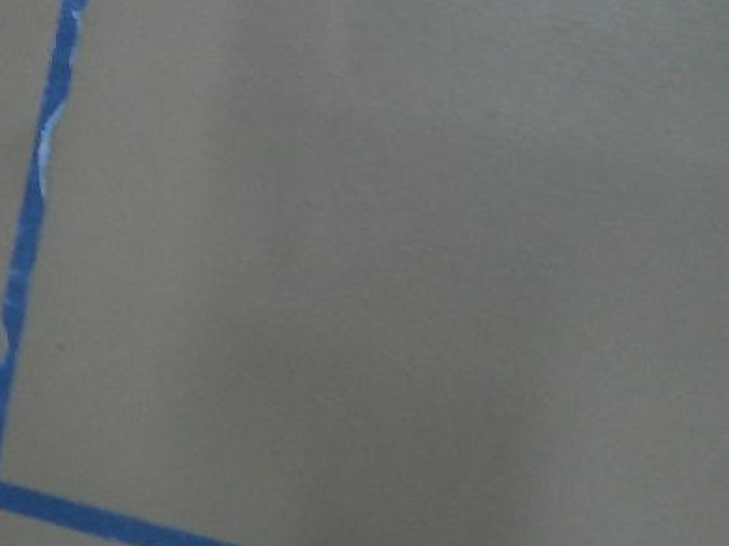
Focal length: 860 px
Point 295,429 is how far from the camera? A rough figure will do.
Somewhere near 12 inches.

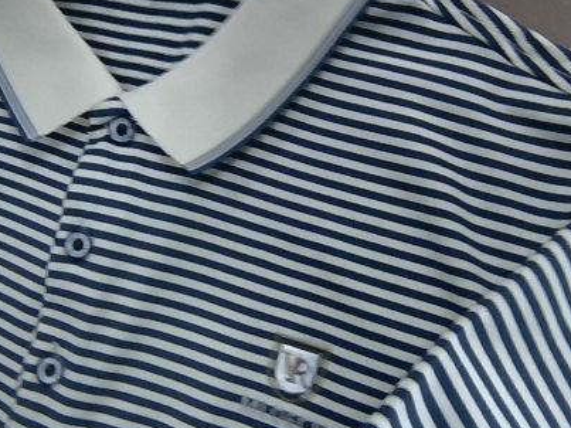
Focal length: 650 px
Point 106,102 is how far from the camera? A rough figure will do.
Somewhere near 10 inches.

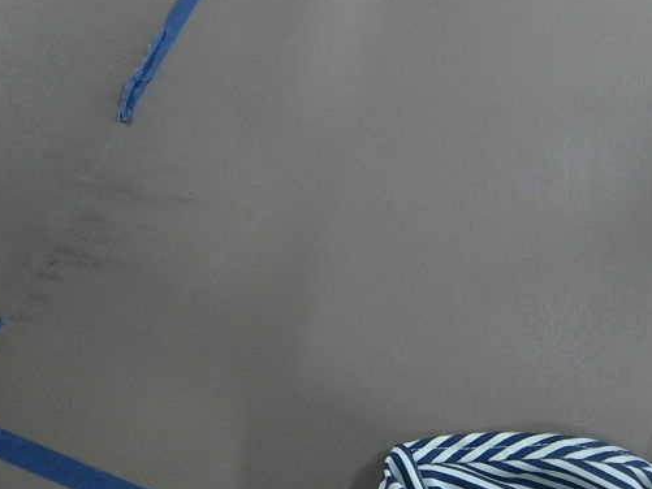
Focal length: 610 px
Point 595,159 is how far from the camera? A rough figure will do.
Somewhere near 12 inches.

